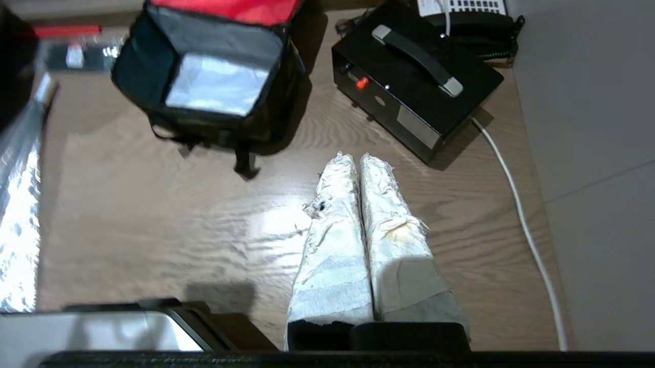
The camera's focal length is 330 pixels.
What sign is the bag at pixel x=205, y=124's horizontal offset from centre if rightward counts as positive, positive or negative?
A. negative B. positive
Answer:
A
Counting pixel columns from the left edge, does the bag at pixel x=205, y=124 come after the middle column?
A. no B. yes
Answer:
A
